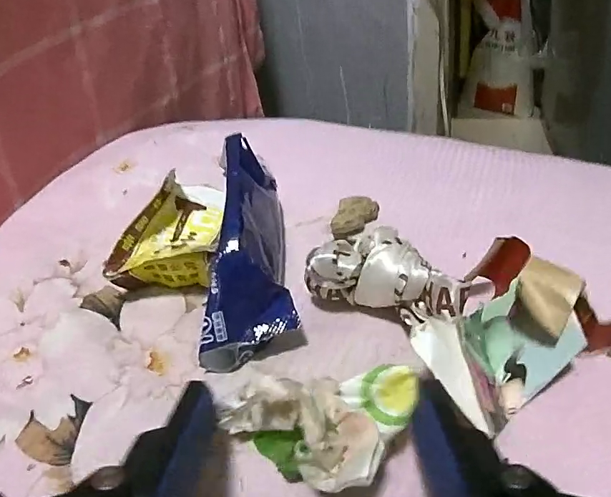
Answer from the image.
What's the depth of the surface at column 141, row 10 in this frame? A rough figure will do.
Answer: Somewhere near 35 cm.
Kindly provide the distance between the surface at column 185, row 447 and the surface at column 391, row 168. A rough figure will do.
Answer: About 20 cm apart.
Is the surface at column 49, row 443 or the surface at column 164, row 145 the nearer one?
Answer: the surface at column 49, row 443
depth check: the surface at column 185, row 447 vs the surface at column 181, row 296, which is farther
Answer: Probably the surface at column 181, row 296.
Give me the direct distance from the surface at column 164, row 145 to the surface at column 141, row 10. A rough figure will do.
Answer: Looks like 18 cm.
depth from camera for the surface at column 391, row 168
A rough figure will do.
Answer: Estimated at 25 cm.
